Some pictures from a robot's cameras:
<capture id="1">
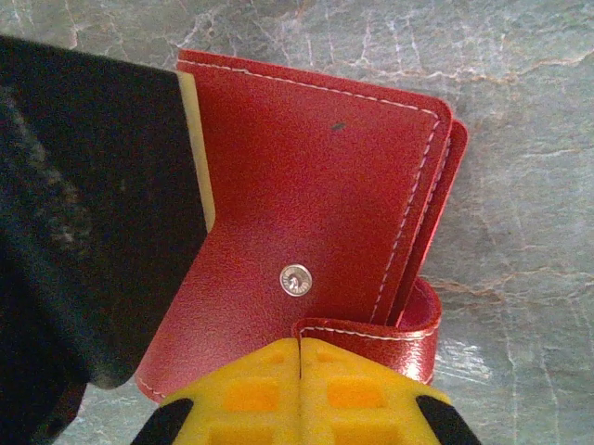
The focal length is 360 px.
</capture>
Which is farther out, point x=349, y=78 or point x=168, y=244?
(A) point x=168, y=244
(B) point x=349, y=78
B

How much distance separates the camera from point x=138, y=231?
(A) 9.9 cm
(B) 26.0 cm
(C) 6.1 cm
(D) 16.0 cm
C

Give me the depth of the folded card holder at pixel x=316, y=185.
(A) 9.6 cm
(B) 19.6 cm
A

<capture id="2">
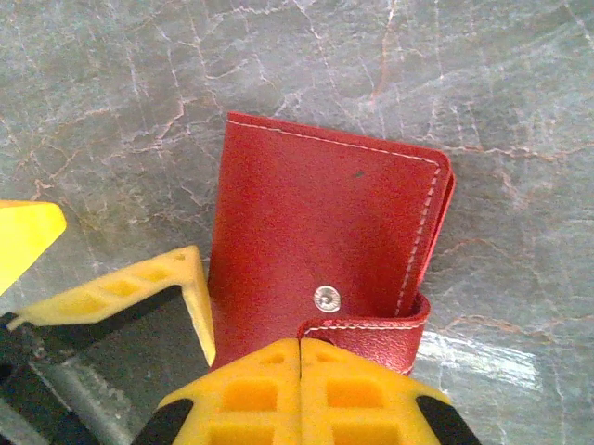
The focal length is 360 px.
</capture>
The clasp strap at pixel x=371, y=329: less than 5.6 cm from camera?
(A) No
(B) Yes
A

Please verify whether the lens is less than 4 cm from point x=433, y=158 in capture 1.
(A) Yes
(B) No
B

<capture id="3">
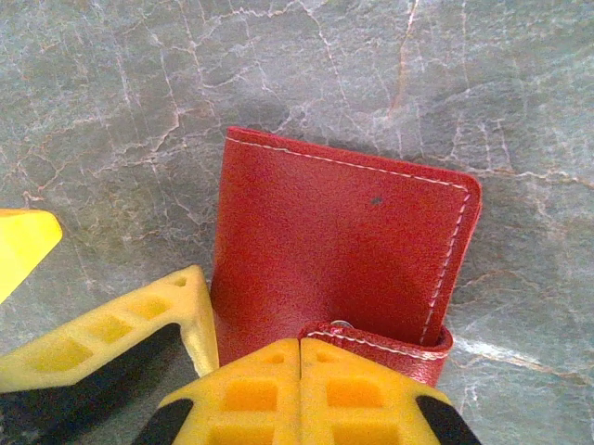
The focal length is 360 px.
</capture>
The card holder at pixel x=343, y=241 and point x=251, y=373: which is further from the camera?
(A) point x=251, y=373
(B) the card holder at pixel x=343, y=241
B

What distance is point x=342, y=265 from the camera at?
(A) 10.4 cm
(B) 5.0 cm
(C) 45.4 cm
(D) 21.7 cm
A

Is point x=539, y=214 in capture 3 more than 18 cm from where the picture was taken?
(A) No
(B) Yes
A

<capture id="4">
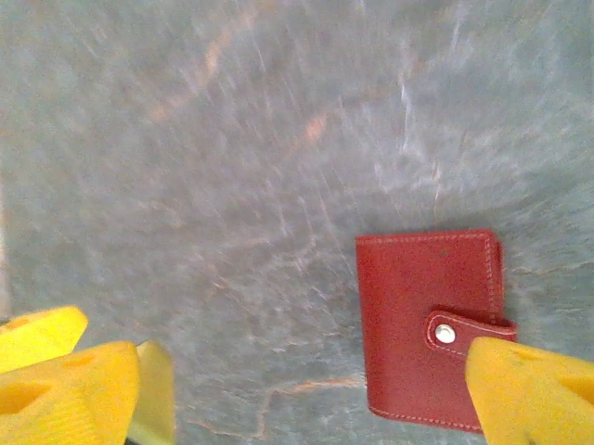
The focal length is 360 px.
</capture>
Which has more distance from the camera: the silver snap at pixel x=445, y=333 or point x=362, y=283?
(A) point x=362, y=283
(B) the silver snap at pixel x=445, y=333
A

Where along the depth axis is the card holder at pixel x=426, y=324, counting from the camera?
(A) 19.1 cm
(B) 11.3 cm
A

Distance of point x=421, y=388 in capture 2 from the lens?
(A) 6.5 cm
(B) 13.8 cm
A

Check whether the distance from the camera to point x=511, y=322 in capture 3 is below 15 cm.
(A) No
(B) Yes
B

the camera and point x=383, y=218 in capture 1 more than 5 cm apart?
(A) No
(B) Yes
B

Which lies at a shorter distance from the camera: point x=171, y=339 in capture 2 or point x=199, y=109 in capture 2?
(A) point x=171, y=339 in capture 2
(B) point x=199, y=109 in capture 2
A

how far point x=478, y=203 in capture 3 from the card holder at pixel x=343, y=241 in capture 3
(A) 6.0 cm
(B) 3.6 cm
B

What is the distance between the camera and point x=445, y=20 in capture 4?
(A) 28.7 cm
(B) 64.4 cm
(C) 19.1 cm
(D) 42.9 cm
C

